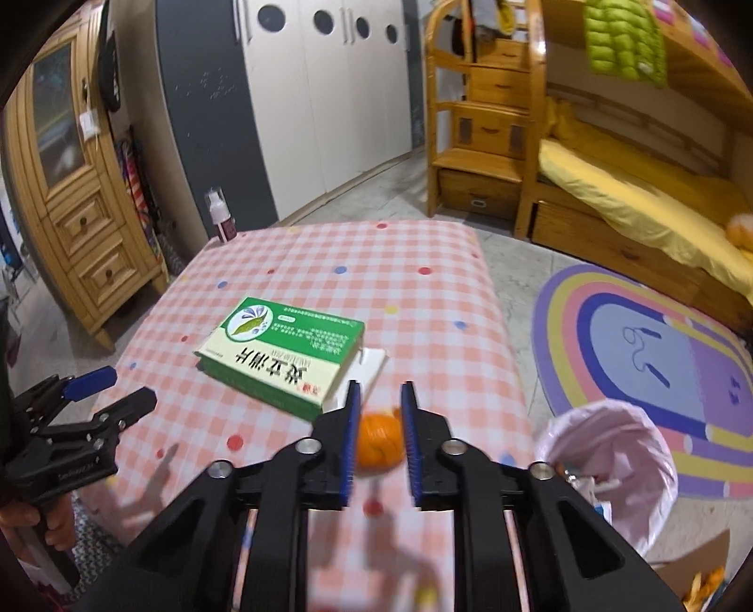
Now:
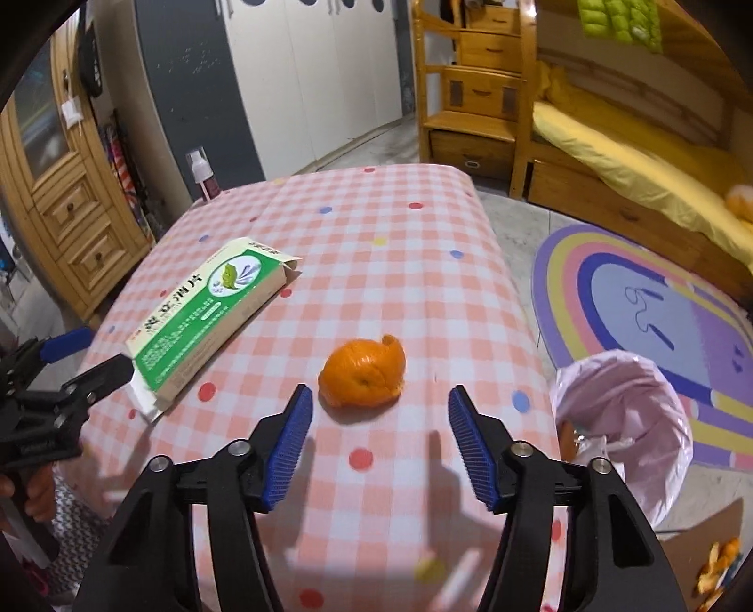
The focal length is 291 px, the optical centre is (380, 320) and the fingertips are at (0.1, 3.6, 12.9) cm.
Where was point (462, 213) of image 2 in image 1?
[468, 279]
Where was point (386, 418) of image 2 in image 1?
[394, 477]
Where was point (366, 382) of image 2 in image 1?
[380, 449]
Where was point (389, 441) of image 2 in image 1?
[397, 497]
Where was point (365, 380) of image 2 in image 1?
[379, 447]
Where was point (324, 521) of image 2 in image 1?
[343, 557]
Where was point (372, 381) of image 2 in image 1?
[385, 449]
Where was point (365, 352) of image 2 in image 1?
[380, 424]
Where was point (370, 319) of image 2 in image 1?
[382, 389]
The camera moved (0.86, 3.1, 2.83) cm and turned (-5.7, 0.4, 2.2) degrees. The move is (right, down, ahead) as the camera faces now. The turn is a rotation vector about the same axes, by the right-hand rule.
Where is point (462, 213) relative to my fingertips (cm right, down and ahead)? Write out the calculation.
In image 1: (468, 279)
Lens distortion: too large to triangulate
Depth ≈ 28.1 cm
Right of the camera ≈ 8.6 cm
Down from the camera ≈ -11.2 cm
From the fingertips = (right, down, depth) - fingertips = (8.6, -11.2, 28.1) - (0.1, 3.6, 12.9) = (8.5, -14.8, 15.2) cm
Between the fingers? no
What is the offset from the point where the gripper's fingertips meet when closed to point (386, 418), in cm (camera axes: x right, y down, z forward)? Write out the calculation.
In image 1: (394, 477)
Lens distortion: too large to triangulate
Depth ≈ 15.1 cm
Right of the camera ≈ 0.3 cm
Down from the camera ≈ 5.3 cm
From the fingertips = (right, down, depth) - fingertips = (0.3, 5.3, 15.1) - (0.1, 3.6, 12.9) = (0.2, 1.7, 2.2) cm
Between the fingers? no
